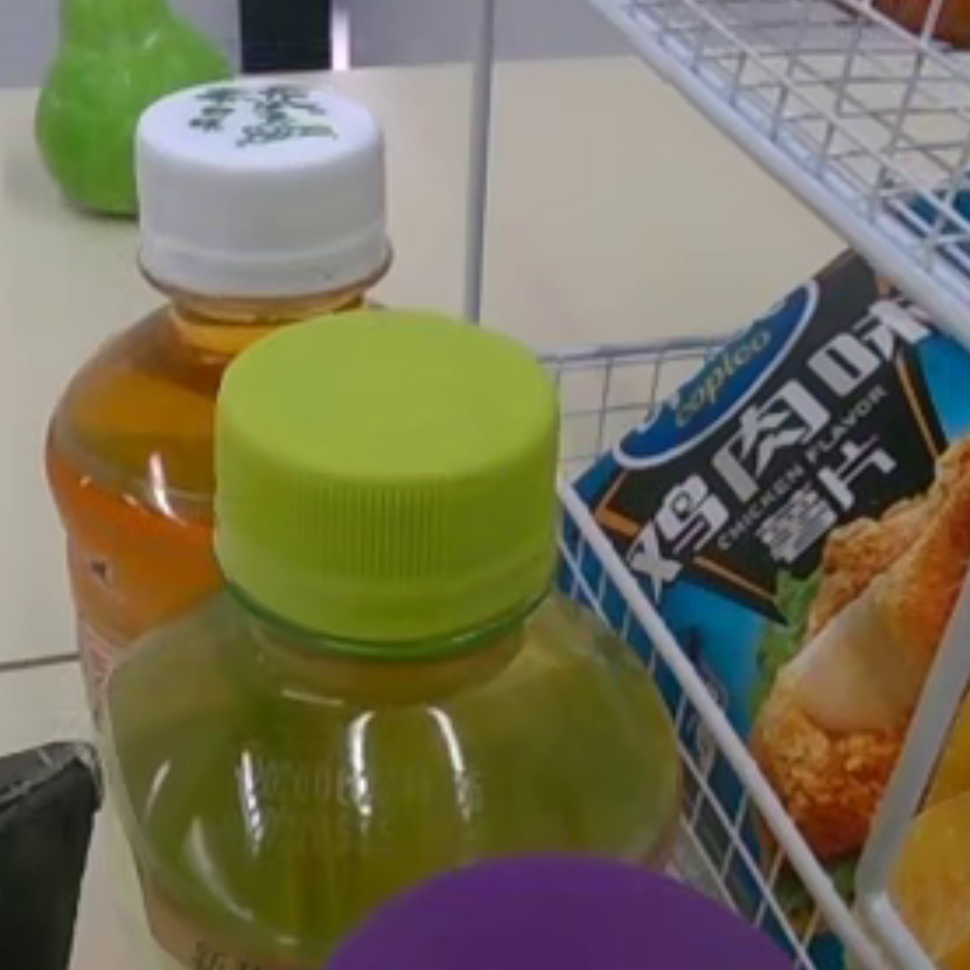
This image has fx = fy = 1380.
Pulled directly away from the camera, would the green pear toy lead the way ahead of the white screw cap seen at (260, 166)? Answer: yes
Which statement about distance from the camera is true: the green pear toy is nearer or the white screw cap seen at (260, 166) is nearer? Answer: the white screw cap is nearer
